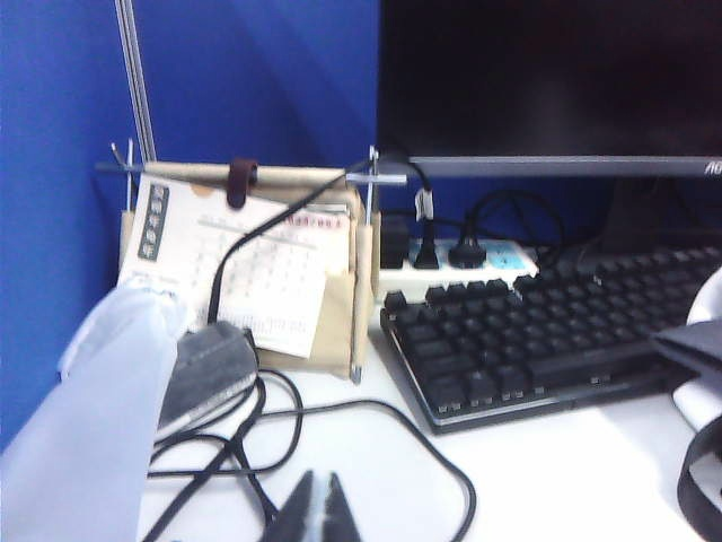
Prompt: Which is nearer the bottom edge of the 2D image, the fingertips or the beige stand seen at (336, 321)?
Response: The fingertips

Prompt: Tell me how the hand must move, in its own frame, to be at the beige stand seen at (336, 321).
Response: Left 18 mm, then down 134 mm, then forward 247 mm

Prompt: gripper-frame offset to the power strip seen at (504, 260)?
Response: Right 138 mm, then down 156 mm, then forward 386 mm

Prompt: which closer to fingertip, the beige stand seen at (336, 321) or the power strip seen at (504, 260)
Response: The beige stand

